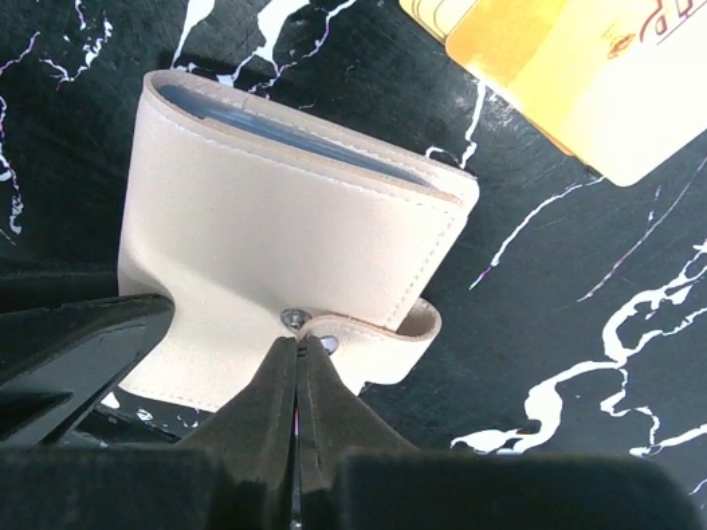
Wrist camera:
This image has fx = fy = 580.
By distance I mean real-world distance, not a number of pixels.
A straight line from the spot at pixel x=106, y=62 to the spot at pixel x=211, y=426 would be 8.7 cm long.
From the look of it, the spot at pixel x=87, y=334 is 12.9 cm from the camera.
distance from the spot at pixel x=87, y=334 to the spot at pixel x=251, y=48 is roughly 7.4 cm
Checking the spot at pixel x=106, y=62 against the spot at pixel x=211, y=426, the farther from the camera turns out to be the spot at pixel x=106, y=62.
